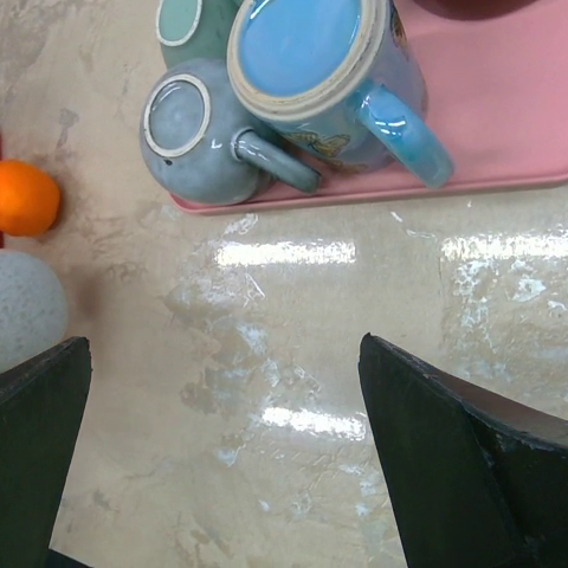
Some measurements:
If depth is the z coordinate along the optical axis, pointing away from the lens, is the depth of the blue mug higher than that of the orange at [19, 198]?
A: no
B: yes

A: no

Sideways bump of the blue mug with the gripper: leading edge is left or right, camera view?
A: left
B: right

B: right

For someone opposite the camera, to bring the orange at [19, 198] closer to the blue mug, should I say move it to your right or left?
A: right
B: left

B: left

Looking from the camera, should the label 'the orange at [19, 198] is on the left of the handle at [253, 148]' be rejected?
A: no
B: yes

A: no

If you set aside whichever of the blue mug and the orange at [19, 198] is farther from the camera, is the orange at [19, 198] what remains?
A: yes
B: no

B: no

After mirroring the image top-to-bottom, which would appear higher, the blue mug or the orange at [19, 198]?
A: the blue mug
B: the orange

B: the orange

